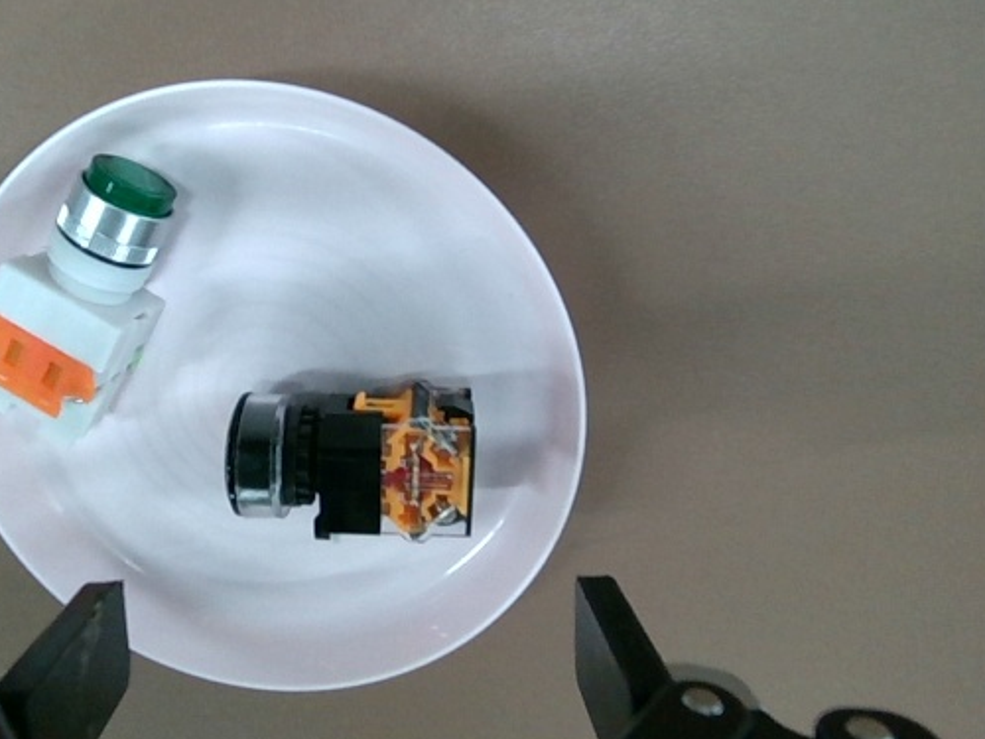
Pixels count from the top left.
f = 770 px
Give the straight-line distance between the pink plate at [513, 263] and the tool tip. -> 0.094 m
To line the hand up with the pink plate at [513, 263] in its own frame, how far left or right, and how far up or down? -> right by 0.042 m, up by 0.068 m
